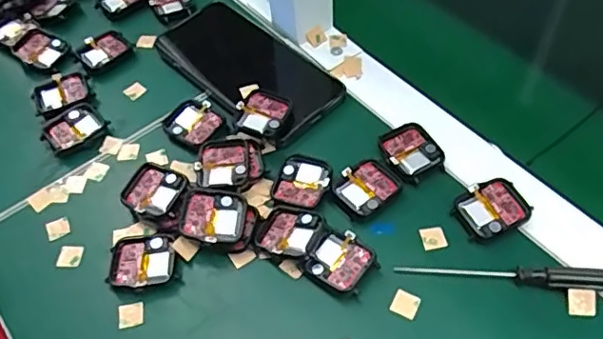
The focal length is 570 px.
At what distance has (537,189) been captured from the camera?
15.33 inches

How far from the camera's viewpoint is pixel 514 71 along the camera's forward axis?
2.822ft

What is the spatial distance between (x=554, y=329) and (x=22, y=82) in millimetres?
454

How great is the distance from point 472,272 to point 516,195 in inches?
2.54

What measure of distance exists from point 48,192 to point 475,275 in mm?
308

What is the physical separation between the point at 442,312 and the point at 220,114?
22.3 cm

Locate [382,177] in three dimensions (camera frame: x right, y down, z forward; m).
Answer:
(0.058, 0.006, 0.401)

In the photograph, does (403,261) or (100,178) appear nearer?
(403,261)

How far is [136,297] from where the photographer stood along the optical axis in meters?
0.366

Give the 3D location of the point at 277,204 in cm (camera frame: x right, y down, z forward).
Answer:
(-1.7, 2.4, 39.6)

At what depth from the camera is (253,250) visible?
37.8cm

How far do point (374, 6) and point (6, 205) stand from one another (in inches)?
20.14

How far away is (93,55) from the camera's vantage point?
493 millimetres

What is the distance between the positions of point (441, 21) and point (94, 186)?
549 millimetres

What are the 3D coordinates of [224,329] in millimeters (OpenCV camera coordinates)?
(-48, 100, 353)

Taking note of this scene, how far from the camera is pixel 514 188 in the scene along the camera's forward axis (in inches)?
15.28

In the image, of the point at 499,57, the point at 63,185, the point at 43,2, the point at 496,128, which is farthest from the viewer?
the point at 496,128

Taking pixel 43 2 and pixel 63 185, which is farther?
pixel 43 2

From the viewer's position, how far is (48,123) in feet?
1.465

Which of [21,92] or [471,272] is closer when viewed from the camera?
[471,272]

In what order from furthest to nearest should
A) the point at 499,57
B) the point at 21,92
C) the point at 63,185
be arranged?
the point at 499,57 > the point at 21,92 > the point at 63,185

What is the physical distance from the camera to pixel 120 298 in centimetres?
36.6

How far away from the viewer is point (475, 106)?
2.943ft
